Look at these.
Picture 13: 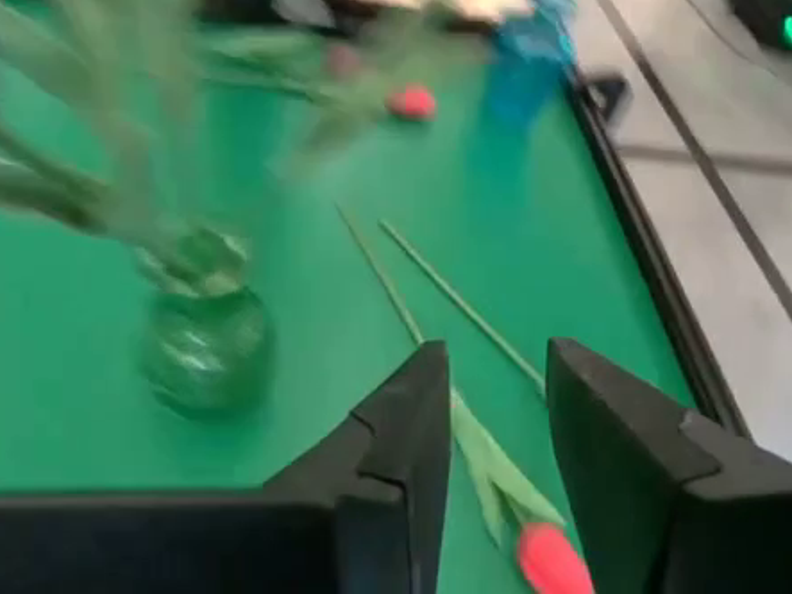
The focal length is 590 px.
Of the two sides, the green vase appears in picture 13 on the left.
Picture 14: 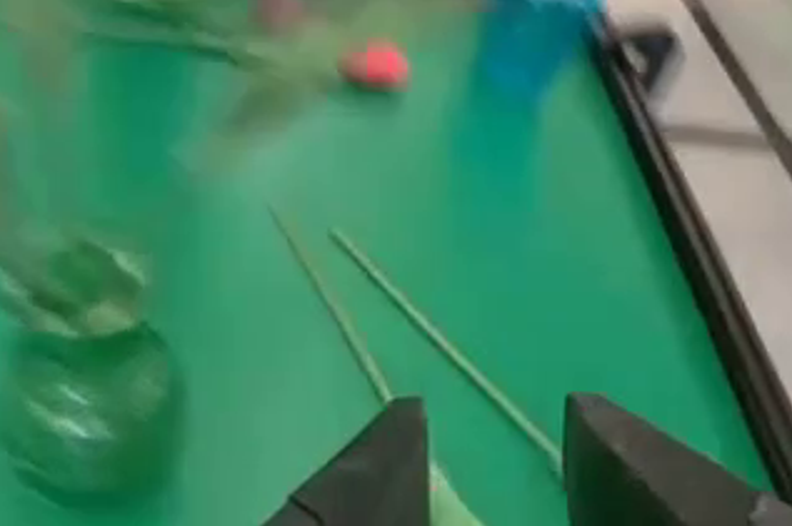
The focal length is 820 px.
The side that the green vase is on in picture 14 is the left.
